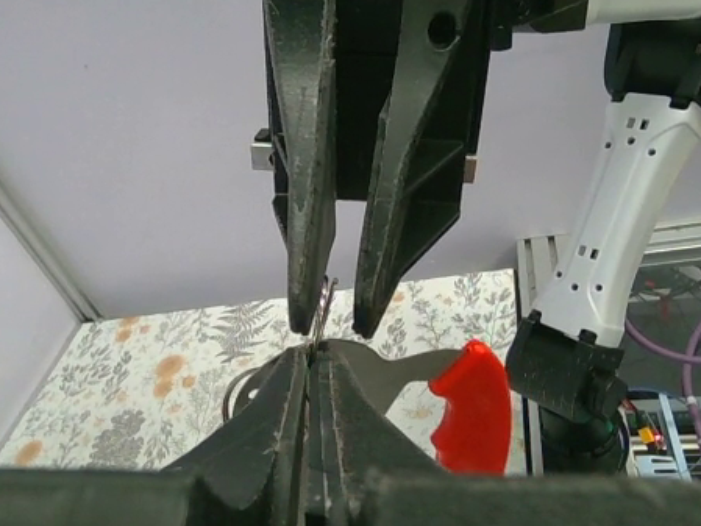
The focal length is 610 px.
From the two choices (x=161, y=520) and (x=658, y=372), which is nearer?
(x=161, y=520)

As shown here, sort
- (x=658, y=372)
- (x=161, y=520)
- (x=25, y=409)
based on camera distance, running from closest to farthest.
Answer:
(x=161, y=520) < (x=658, y=372) < (x=25, y=409)

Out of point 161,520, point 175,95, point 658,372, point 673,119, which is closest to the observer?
point 161,520

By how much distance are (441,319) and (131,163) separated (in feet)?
1.574

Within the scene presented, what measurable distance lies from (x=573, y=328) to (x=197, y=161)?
55.4 centimetres

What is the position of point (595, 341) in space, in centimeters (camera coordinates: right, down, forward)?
(19.0, 6.1, 47.7)

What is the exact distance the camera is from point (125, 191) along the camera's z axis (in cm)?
88.0

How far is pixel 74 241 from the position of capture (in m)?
0.957

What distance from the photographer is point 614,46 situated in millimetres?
482

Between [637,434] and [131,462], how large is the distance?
56.5 centimetres

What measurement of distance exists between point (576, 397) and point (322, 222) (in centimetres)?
38.4

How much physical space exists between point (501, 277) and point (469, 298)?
5.3cm

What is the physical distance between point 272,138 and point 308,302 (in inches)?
2.62

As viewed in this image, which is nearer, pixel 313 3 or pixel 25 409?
pixel 313 3

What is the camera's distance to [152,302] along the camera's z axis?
3.336 ft

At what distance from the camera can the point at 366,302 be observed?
144 millimetres

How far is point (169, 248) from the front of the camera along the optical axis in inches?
36.94

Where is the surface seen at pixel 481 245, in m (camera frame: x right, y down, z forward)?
(0.181, -0.023, 0.854)

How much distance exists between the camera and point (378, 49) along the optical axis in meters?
0.182

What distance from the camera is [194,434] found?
0.731 m

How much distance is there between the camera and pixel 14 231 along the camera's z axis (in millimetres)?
932

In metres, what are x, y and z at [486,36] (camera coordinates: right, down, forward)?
(0.042, -0.070, 0.191)
